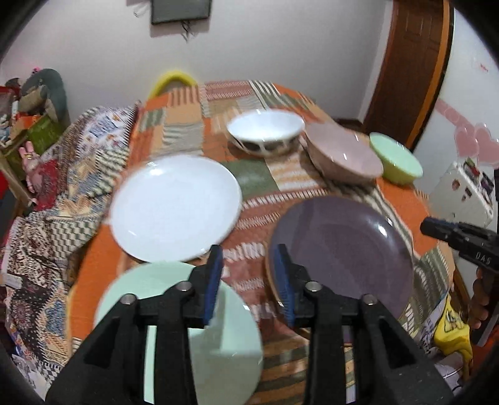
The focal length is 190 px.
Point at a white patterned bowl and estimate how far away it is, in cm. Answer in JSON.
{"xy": [265, 131], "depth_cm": 39.3}
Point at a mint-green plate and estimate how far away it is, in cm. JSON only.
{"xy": [221, 347], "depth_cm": 14.1}
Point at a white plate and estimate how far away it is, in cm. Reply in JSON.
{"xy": [175, 209], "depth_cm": 25.5}
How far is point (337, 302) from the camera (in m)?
0.063
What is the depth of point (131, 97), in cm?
106.7
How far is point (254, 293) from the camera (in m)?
0.184
